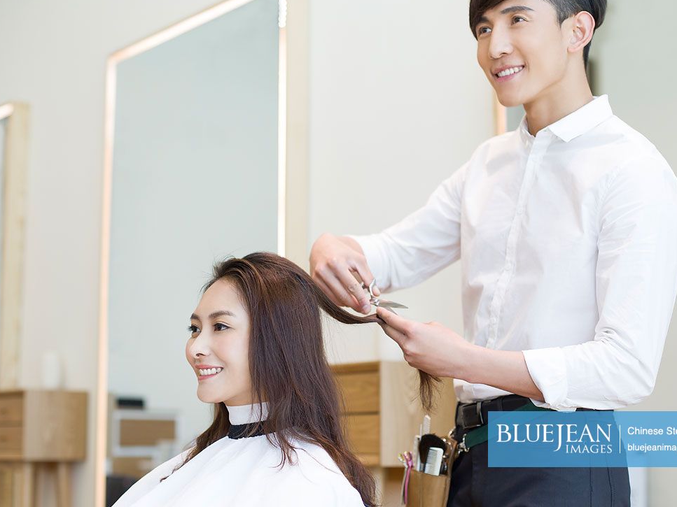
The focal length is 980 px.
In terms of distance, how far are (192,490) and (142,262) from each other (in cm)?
227

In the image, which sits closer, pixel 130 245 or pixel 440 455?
pixel 440 455

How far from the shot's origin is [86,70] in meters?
4.39

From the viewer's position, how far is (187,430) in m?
3.51

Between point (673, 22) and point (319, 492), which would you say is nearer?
point (319, 492)

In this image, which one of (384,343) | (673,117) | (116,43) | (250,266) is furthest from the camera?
(116,43)

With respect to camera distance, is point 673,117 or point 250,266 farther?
point 673,117

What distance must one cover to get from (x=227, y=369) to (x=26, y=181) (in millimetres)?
3195

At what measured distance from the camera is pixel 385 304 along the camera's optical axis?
1.85m

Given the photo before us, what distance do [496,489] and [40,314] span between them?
330 cm

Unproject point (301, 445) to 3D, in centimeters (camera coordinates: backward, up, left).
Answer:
(-175, -34, 7)

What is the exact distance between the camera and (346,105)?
3.30 metres

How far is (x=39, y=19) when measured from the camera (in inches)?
186

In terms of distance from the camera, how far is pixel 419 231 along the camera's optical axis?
2.04 m

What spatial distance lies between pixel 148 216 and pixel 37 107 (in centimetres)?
116

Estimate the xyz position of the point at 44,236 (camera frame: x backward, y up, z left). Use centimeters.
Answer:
(-454, 8, 137)

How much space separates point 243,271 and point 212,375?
0.21 metres

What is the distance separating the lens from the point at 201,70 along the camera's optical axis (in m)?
3.70

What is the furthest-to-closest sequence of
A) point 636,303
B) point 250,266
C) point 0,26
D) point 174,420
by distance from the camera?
point 0,26, point 174,420, point 250,266, point 636,303

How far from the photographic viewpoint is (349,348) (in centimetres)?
315

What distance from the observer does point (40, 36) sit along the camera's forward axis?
471 cm

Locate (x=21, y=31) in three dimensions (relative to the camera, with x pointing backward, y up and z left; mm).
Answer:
(-4854, 1106, 1575)

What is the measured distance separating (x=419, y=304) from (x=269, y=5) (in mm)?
1226
